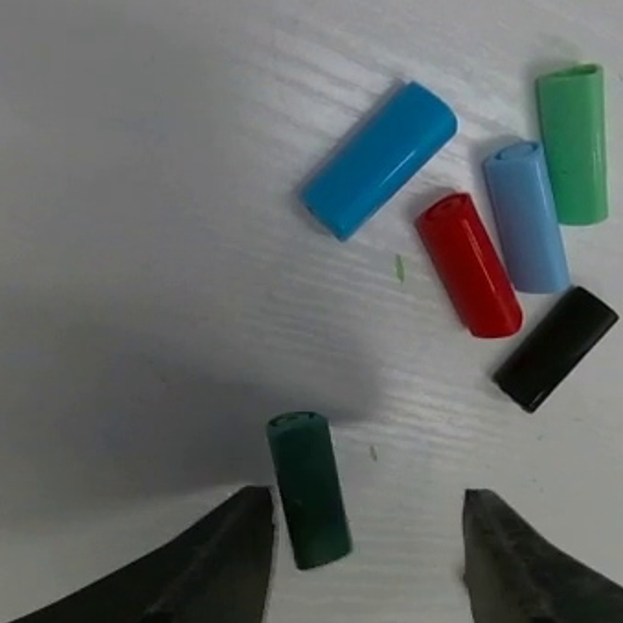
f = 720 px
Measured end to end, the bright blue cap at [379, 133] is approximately 3.1 centimetres.
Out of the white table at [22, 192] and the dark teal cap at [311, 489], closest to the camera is the white table.
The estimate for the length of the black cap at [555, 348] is 3.0 centimetres.
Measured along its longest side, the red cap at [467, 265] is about 3.2 centimetres.
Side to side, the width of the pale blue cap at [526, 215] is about 1.3 centimetres.
